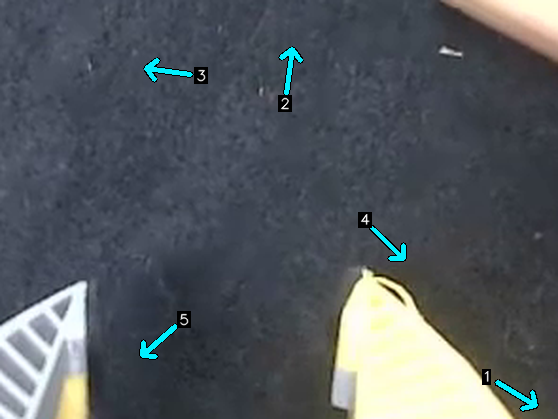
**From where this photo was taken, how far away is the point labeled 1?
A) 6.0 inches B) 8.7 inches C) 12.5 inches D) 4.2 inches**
A

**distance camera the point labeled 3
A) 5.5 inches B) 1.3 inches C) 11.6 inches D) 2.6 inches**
A

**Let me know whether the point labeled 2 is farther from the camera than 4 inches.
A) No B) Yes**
B

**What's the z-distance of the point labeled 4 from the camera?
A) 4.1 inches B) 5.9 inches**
B

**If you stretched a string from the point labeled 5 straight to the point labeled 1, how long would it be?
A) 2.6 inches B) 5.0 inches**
A

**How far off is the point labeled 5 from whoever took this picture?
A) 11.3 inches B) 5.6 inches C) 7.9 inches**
B

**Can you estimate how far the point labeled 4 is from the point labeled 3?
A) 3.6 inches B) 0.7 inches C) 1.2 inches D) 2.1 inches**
D

